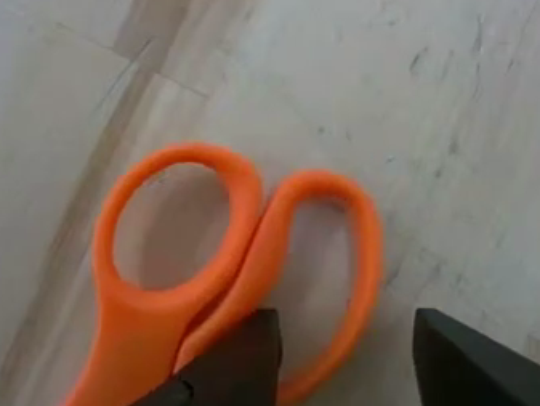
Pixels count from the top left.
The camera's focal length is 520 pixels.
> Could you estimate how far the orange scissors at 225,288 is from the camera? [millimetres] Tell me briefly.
The orange scissors at 225,288 is at a depth of 97 millimetres.
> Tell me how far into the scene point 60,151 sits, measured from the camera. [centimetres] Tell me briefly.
The camera sees point 60,151 at a depth of 9.8 centimetres.
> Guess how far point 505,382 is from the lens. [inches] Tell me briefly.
Point 505,382 sits 2.7 inches from the camera.
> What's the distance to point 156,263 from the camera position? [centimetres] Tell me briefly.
Point 156,263 sits 10.0 centimetres from the camera.
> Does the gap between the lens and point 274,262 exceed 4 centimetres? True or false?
true
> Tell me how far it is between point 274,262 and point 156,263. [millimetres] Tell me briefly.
In the real scene, point 274,262 and point 156,263 are separated by 23 millimetres, point to point.
